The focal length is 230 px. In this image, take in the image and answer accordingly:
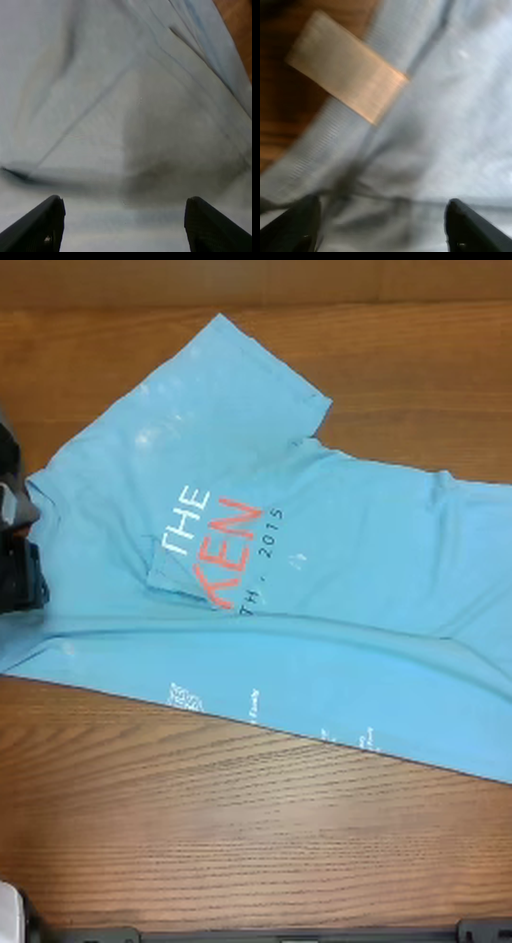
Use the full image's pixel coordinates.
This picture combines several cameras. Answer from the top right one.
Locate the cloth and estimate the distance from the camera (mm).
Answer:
[496, 105], 124 mm

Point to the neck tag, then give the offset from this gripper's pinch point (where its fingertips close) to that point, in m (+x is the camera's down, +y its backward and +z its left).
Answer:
(348, 66), offset (-0.061, -0.009, 0.016)

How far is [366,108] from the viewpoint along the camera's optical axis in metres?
0.112

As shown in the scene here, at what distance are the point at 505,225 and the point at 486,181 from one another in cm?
4.2

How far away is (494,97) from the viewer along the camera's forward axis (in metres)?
0.122

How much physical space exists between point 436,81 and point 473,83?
0.020m

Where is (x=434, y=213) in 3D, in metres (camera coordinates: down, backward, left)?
(0.054, -0.140, -0.030)

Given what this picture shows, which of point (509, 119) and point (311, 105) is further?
point (509, 119)

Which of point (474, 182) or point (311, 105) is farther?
point (474, 182)

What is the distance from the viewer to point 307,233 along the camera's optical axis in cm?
8.0

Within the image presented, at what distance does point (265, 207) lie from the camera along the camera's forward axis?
0.120 meters

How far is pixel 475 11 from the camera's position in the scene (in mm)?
107

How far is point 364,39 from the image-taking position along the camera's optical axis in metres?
0.102

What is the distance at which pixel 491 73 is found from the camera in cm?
11.8

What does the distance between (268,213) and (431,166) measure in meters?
0.093

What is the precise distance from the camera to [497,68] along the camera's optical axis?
11.7 cm

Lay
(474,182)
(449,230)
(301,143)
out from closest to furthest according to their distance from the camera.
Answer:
(449,230)
(301,143)
(474,182)

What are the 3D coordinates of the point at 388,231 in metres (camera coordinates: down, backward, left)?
(0.065, -0.139, -0.002)

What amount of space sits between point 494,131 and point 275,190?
0.123 meters
